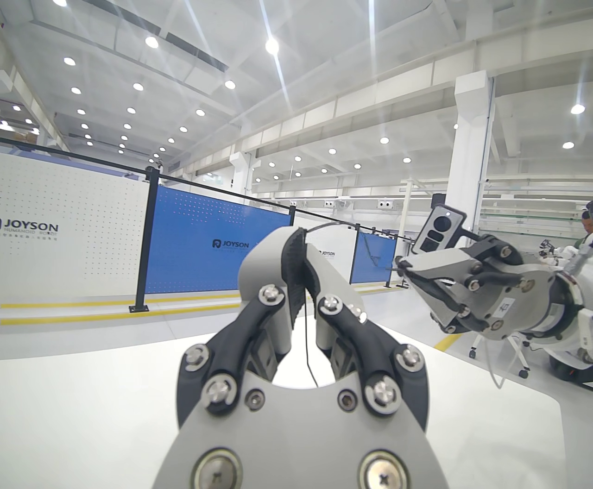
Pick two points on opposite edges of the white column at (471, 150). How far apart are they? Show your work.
Real span ≈ 50.5 cm
Endpoints: (453, 149), (488, 152)
Span in the image = sqrt((488 - 453)^2 + (152 - 149)^2) = 35 px
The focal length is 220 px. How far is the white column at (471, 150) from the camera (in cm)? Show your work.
Depth = focal length * real span / span in the image = 220 * 50.5 / 35 = 317.4 cm
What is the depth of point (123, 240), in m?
1.725
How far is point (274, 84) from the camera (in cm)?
512.3
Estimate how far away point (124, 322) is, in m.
1.616
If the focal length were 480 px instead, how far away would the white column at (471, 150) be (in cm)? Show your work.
Depth = focal length * real span / span in the image = 480 * 50.5 / 35 = 692.6 cm
